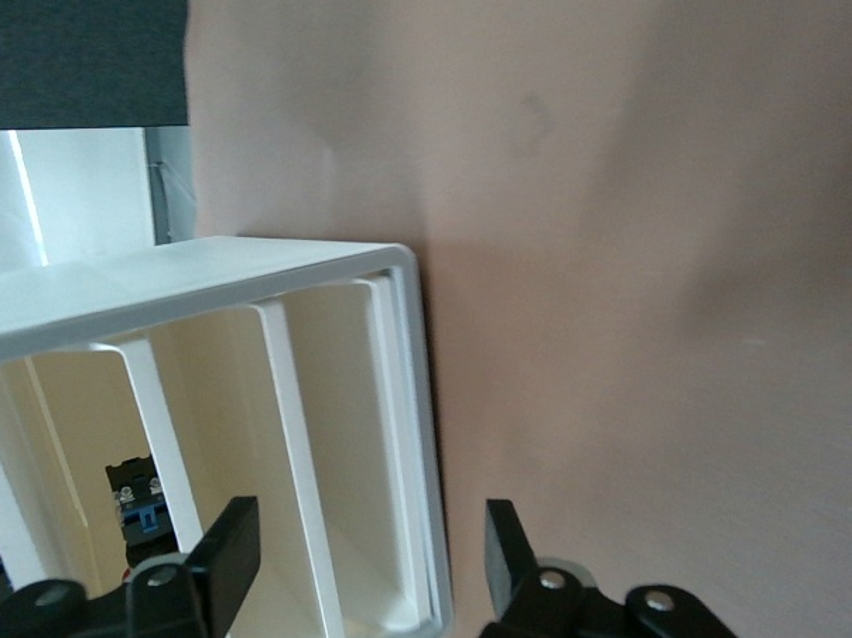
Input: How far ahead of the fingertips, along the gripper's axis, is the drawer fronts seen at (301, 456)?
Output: 14.3 centimetres
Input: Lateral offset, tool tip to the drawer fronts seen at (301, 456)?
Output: 4.8 centimetres to the left
